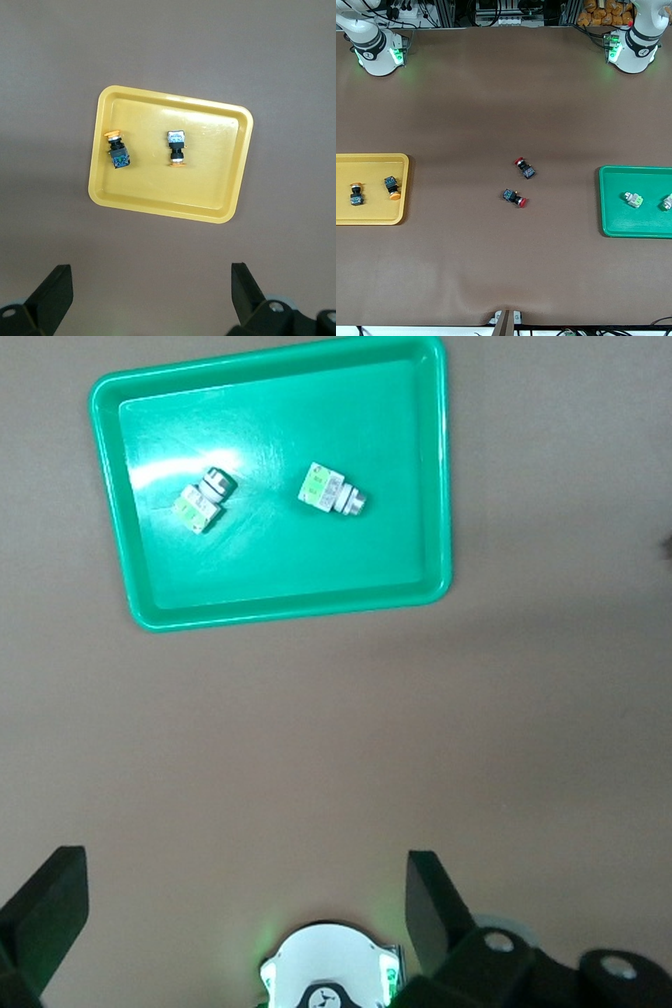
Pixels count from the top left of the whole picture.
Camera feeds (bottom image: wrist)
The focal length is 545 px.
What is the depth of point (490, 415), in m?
0.521
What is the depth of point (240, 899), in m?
0.720
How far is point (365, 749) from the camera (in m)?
0.640
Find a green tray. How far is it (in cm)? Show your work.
Location: (278, 546)
Opposite edges: (107, 499), (449, 464)
Size in pixels = √((449 − 107)² + (499 − 464)²) = 344 px
Real size ≈ 33.9 cm
Depth = focal length × real size ÷ size in pixels = 545 × 33.9 ÷ 344 = 53.7 cm
